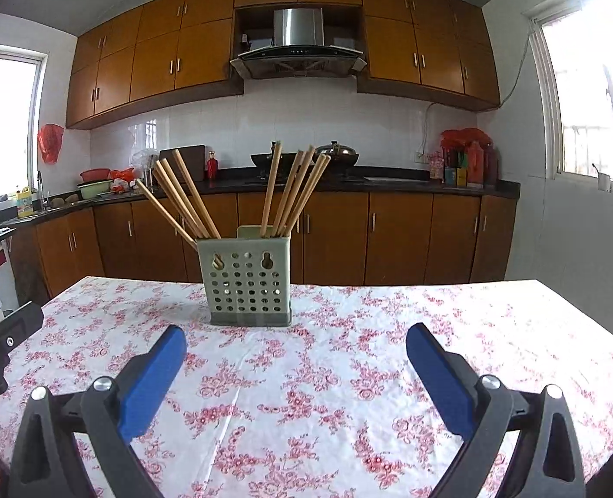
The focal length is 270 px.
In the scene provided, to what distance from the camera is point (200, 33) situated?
1.306 m

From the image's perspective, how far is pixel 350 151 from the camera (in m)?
1.614

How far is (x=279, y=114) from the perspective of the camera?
6.090ft

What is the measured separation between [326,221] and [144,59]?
72.05 inches

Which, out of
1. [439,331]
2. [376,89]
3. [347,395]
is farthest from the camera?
[376,89]

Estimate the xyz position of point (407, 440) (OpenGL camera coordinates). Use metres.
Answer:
(0.099, -0.184, -0.195)

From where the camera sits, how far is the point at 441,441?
18.6 cm

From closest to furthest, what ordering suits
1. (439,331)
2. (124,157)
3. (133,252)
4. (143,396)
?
(143,396) < (439,331) < (133,252) < (124,157)

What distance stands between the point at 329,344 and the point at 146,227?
160.6cm

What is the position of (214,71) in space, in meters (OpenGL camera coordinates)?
(-0.598, 1.180, -1.412)

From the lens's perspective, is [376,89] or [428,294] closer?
[428,294]

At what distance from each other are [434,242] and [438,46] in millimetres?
1453

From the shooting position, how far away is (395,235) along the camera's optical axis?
155.3 centimetres

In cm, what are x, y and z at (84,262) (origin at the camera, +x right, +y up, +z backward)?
(-154.3, -8.8, -137.9)

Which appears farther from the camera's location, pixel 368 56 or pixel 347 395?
pixel 368 56

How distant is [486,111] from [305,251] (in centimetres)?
195.9

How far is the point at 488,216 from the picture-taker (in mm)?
1502

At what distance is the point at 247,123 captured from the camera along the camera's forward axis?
187.1 centimetres

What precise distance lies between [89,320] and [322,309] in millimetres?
436

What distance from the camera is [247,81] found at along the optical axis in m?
1.773

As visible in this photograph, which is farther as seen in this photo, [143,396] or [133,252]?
[133,252]

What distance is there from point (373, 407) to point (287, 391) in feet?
0.319

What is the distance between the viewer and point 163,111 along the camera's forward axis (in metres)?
1.817
